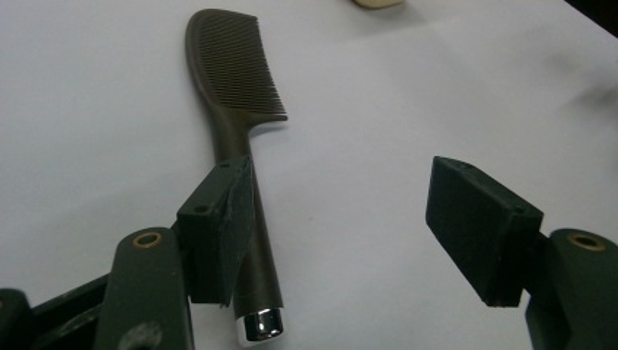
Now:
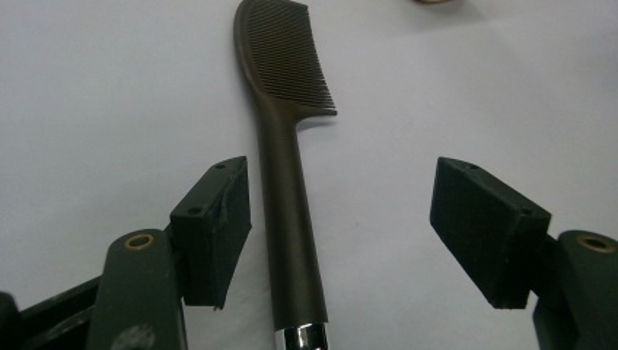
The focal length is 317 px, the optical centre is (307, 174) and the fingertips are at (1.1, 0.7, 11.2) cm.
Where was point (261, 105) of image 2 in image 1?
[215, 116]
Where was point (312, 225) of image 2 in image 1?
[266, 221]
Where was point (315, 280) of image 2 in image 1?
[270, 271]
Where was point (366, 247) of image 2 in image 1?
[320, 238]
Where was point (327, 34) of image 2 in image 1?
[276, 41]
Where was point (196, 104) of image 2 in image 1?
[152, 118]
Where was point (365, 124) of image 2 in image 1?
[315, 127]
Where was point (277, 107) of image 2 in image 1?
[230, 116]
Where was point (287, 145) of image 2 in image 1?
[241, 151]
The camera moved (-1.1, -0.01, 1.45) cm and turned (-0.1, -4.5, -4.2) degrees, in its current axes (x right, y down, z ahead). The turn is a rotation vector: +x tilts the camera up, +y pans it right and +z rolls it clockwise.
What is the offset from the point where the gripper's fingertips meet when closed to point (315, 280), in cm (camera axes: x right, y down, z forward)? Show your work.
In image 1: (270, 271)
Lens distortion: small
With the camera's turn undone = (270, 271) rotated by (0.1, 4.5, 4.2) degrees = (288, 268)
Parallax in x = 288 - 315 = -27 px
Pixels from centre = 288 - 307 = -19 px
Depth = (focal length * move right - pixels from centre * move ahead) / parallax = (317 * (-1.1) - (-19) * 1.45) / (-27) = (-348.7 - (-27.55)) / (-27) = -321.15 / (-27) = 11.9 cm
Right of the camera = (x - centre x) * depth / focal length = (315 - 307) * 11.9 / 317 = 0.3 cm
Down from the camera = (y - centre y) * depth / focal length = (280 - 174) * 11.9 / 317 = 4.0 cm
Offset = (right, down, depth) - fingertips = (0.3, 4.0, 11.9) - (1.1, 0.7, 11.2) = (-0.8, 3.3, 0.7) cm
Would the fingertips close on that exact spot? no
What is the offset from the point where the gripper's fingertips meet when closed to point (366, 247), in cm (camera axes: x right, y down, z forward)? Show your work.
In image 1: (320, 238)
Lens distortion: small
With the camera's turn undone = (320, 238) rotated by (0.1, 4.5, 4.2) degrees = (340, 239)
Parallax in x = 340 - 366 = -26 px
Pixels from centre = 340 - 307 = 33 px
Depth = (focal length * move right - pixels from centre * move ahead) / parallax = (317 * (-1.1) - 33 * 1.45) / (-26) = (-348.7 - 47.85) / (-26) = -396.55 / (-26) = 15.3 cm
Right of the camera = (x - centre x) * depth / focal length = (366 - 307) * 15.3 / 317 = 2.8 cm
Down from the camera = (y - centre y) * depth / focal length = (247 - 174) * 15.3 / 317 = 3.5 cm
Offset = (right, down, depth) - fingertips = (2.8, 3.5, 15.3) - (1.1, 0.7, 11.2) = (1.7, 2.8, 4.1) cm
Would the fingertips close on that exact spot? no
